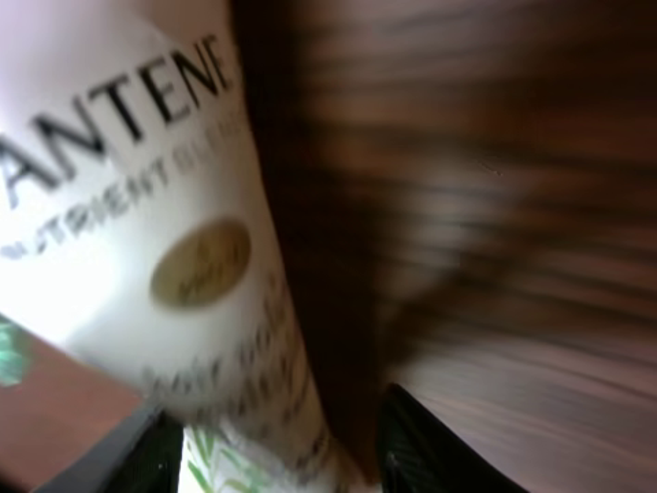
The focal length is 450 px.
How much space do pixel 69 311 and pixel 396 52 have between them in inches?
2.41

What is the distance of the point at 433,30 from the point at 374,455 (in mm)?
115

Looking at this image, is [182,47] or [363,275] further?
[363,275]

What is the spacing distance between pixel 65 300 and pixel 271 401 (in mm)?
46

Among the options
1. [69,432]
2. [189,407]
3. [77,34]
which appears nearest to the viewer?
[77,34]

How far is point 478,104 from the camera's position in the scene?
6.8 centimetres

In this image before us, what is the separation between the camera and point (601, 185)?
7.0cm

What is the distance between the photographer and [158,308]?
0.218 feet

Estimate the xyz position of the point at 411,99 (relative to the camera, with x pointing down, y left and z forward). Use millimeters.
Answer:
(-23, -13, 71)

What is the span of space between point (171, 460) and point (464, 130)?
0.078 m

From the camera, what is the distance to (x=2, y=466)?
32.6cm

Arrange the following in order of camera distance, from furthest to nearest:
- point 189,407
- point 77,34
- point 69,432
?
1. point 69,432
2. point 189,407
3. point 77,34

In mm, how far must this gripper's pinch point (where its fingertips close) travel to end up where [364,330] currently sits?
26

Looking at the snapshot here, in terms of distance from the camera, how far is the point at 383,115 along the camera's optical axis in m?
0.073

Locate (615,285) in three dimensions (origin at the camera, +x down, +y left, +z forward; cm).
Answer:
(0.7, -4.8, 7.9)

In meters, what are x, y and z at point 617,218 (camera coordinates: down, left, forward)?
(-0.004, -0.044, 0.073)

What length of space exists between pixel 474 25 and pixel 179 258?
0.053m

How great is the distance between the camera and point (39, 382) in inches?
7.58

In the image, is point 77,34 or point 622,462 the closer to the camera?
point 77,34

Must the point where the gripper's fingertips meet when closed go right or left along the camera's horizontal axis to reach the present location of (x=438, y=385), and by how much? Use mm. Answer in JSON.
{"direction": "right", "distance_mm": 36}

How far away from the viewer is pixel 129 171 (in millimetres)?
58

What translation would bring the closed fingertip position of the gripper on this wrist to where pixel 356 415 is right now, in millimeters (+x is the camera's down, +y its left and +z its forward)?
(13, -18, 31)

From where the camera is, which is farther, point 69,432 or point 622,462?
point 69,432

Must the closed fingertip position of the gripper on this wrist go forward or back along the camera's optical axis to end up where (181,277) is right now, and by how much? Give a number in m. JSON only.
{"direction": "back", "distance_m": 0.028}

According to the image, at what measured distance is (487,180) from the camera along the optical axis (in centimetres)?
7.5

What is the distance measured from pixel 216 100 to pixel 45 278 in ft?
0.117

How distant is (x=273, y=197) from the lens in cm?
9.0
